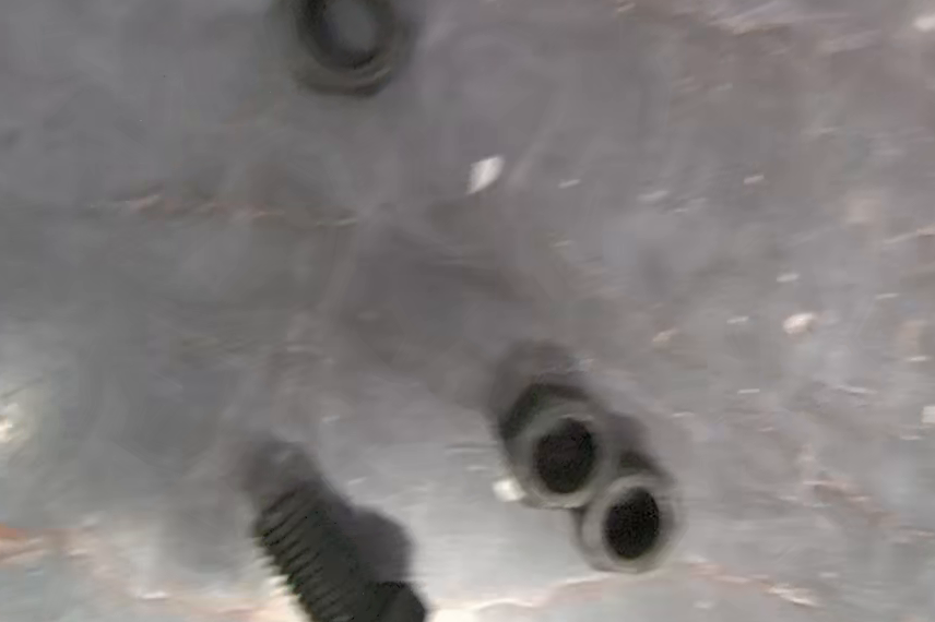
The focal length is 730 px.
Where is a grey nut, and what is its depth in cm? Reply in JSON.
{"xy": [558, 433], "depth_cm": 15.2}
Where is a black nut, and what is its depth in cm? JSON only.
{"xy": [340, 7], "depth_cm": 12.9}
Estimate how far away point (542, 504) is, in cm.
14.2
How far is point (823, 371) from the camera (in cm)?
17.0
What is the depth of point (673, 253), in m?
0.155
